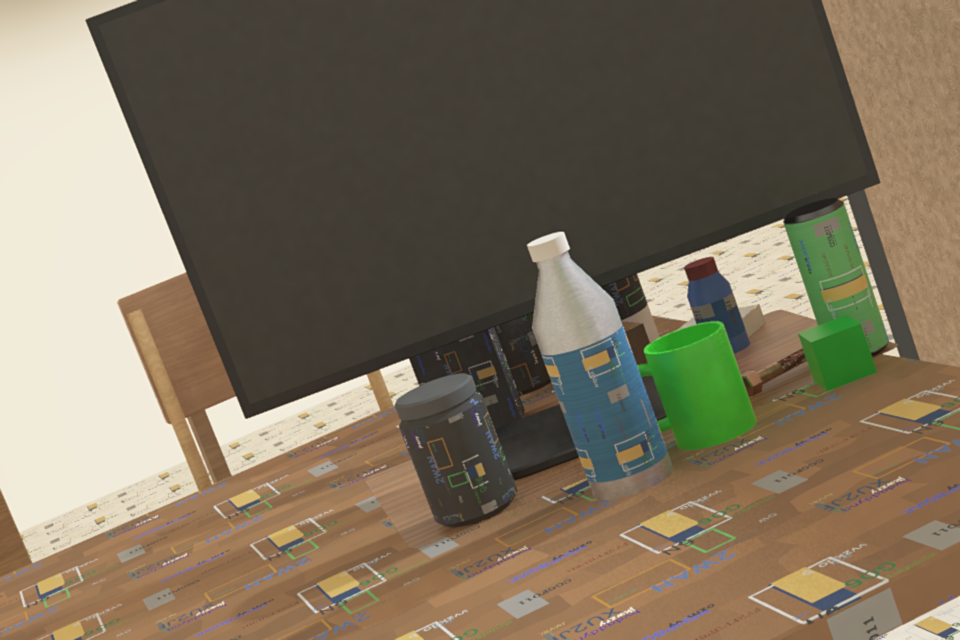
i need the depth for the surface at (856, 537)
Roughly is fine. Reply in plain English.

1.1 m.

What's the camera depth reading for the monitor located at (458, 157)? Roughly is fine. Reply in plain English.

I'd say 1.6 m.

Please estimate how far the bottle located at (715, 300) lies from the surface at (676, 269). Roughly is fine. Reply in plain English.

roughly 4.5 m

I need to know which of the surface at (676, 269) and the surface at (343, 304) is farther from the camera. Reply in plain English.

It's the surface at (676, 269).

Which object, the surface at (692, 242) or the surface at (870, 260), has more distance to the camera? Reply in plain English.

The surface at (870, 260), by depth.

